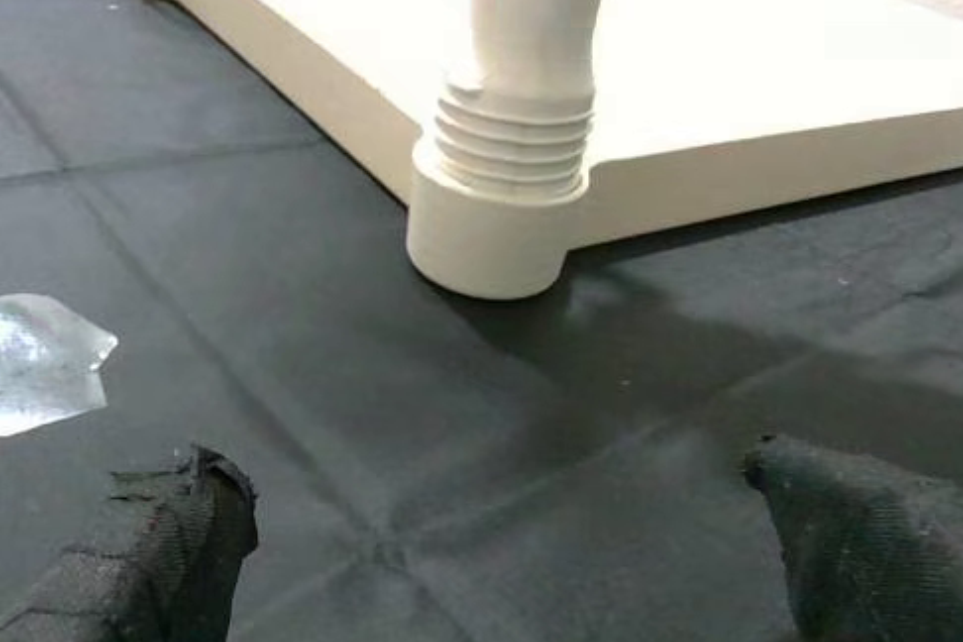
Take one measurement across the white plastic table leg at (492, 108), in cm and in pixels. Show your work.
Actual size ≈ 4.3 cm
Edge pixels: (438, 103), (589, 119)
Size in the image = √((589 − 438)² + (119 − 103)²) = 152 px
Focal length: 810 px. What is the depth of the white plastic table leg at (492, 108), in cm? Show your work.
Distance = focal length × actual size ÷ size in the image = 810 × 4.3 ÷ 152 = 22.9 cm
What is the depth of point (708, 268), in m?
0.31
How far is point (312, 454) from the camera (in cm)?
20.3
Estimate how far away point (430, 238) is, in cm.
24.9
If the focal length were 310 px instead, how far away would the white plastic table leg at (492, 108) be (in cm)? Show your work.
Distance = focal length × actual size ÷ size in the image = 310 × 4.3 ÷ 152 = 8.8 cm
